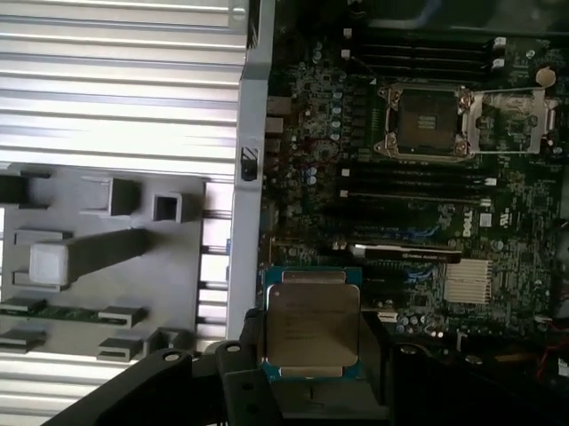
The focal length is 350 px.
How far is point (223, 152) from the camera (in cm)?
38.1
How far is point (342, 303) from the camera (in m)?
0.16
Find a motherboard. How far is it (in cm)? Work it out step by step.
Position in the image: (415, 146)
Edge pixels: (405, 333), (425, 31)
Span in the image = √((425 - 405)² + (333 - 31)²) = 303 px
Actual span ≈ 30.6 cm
Depth = focal length · actual span / span in the image = 350 · 30.6 / 303 = 35.3 cm
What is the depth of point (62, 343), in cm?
38.8
